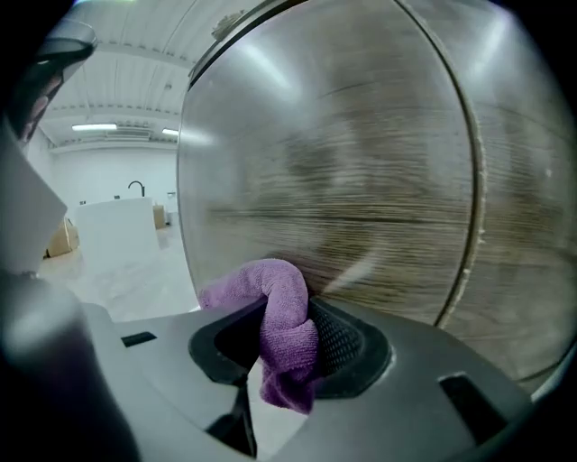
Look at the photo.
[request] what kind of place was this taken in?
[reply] it's a bright indoor room with white walls and long ceiling lights.
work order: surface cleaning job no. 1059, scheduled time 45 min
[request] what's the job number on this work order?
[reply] job no. 1059
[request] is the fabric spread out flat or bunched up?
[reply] it's bunched up and hanging between the gripper's jaws.
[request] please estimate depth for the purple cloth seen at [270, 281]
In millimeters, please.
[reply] around 100 mm
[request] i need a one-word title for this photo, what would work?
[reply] wiping
